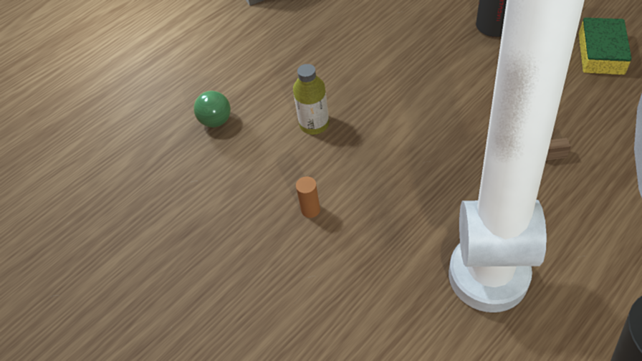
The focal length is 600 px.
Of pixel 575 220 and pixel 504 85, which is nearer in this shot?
pixel 504 85

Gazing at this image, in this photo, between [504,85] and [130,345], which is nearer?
[504,85]

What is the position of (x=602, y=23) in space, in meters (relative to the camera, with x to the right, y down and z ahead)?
(0.530, -0.295, 1.134)

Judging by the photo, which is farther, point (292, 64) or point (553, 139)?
point (292, 64)

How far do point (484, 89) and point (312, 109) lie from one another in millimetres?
332

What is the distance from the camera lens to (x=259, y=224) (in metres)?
0.98

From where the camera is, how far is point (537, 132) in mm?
626

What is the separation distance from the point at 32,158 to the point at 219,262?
445mm

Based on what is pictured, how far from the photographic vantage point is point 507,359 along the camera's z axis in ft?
2.67

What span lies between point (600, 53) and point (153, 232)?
847 mm

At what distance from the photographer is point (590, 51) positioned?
1.09 metres

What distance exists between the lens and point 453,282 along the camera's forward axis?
33.98 inches

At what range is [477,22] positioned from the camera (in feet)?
3.94

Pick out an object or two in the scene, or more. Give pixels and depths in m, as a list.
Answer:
- sponge (604,46): 1.099 m
- ball (212,109): 1.070 m
- bottle (310,101): 1.019 m
- block (558,149): 0.985 m

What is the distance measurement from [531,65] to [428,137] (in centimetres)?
49.1

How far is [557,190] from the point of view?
96.9 centimetres

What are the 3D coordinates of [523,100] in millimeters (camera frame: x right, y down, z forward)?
(201, -79, 600)

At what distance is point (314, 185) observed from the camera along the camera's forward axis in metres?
0.93
